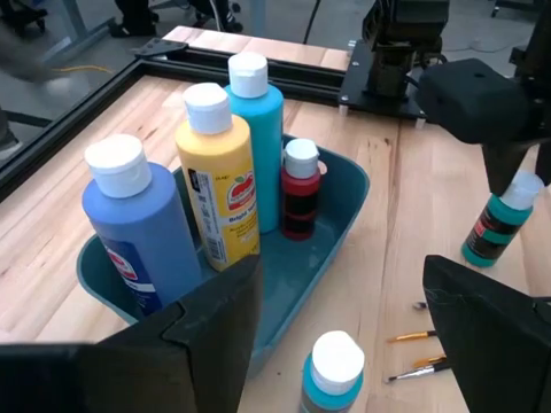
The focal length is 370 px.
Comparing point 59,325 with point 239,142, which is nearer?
point 239,142

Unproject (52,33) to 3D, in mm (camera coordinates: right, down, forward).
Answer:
(-1457, -1134, 2580)

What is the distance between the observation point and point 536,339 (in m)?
0.056

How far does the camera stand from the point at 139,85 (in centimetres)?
56.4

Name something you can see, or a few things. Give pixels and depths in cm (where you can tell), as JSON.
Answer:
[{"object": "yellow bottle", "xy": [217, 172], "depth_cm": 24.8}, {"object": "teal tray", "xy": [332, 234]}]

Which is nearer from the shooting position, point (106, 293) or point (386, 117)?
point (106, 293)

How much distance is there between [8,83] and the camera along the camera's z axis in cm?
219.0

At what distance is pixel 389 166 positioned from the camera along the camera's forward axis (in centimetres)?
43.9

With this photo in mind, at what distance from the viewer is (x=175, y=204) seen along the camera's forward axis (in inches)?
8.60

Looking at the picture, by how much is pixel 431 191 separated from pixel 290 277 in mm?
197

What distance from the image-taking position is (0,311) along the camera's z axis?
32.1cm

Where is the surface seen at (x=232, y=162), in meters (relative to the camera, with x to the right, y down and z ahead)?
(-0.027, -0.029, 0.246)

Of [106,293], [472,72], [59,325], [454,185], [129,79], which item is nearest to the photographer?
[472,72]

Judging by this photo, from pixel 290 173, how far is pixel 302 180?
11 millimetres

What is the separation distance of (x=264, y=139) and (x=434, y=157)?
10.48 inches

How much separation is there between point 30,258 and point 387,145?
402mm

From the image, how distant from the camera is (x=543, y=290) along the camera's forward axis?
318 mm

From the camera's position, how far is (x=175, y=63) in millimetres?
577
